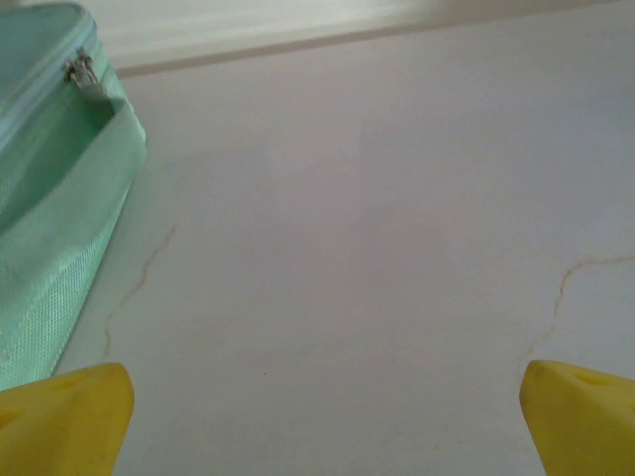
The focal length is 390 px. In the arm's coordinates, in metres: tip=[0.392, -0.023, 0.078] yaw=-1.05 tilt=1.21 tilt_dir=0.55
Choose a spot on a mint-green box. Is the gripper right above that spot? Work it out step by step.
Mint-green box: at (50, 219)
Spot straight below the gripper: (340, 456)
Gap right in the image ≈ -0.123 m
Gap up in the image ≈ 0.085 m
Image right, in the arm's axes = (cos(yaw), sin(yaw)) = (cos(-1.05), sin(-1.05)) = (0.498, -0.867)
Image up, in the arm's axes = (-sin(yaw), cos(yaw)) = (0.867, 0.498)
Move = gap right × image right + gap up × image up = -0.123 × (0.498, -0.867) + 0.085 × (0.867, 0.498) = (0.012, 0.149) m
Target = tip + move = (0.392, -0.023) + (0.012, 0.149) = (0.404, 0.126) m
Distance to move = √(0.012² + 0.149²) = 0.149 m
Lined up (within 0.02 m)? 0.149 ≥ 0.02, so no
